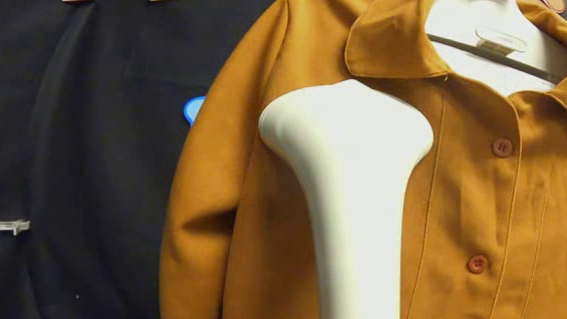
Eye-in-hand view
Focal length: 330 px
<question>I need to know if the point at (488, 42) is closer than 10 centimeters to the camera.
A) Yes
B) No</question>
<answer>B</answer>
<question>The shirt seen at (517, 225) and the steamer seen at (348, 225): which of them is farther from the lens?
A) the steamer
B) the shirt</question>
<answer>B</answer>
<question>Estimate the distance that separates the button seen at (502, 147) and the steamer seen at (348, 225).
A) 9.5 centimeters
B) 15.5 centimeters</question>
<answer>B</answer>
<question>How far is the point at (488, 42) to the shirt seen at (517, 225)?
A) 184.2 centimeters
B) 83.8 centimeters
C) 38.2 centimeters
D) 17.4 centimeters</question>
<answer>D</answer>
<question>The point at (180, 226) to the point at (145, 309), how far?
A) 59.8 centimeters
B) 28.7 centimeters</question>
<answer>A</answer>
